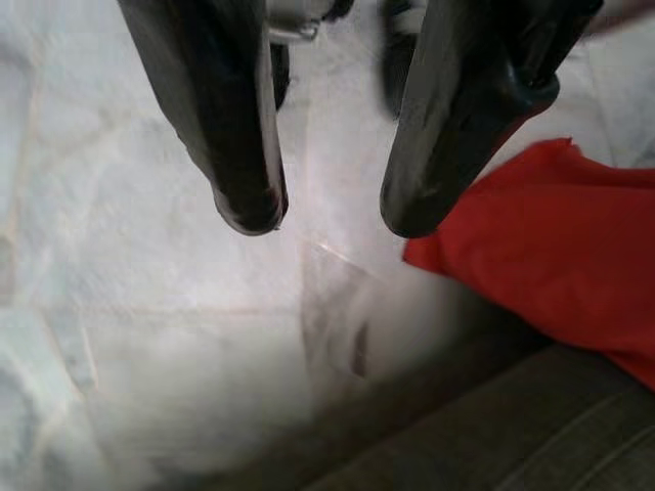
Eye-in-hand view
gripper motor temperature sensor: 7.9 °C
- How far does the camera sit from the spot at pixel (73,370) (cm)? Tell me briefly.
- 59.8 centimetres.
- Quick one: depth of the point at (543,246) (cm)? Tell me briefly.
- I'd estimate 49.2 centimetres.
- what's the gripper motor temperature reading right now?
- the gripper motor is reading 7.9 °c.
- Which of the spot at pixel (75,222) and the spot at pixel (463,181) is at the greater distance from the camera? Tell me briefly.
- Probably the spot at pixel (75,222).
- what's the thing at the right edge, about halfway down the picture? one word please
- cloth
- Could you work out the distance between the point at (543,246) and the spot at pixel (75,222) (cm)? Tell me briefly.
- Roughly 63.5 centimetres in a straight line.
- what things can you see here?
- two black gripper fingers, a red cloth, a pale marbled tile floor and something dark and brownish-grey with seams.
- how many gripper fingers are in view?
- two fingers
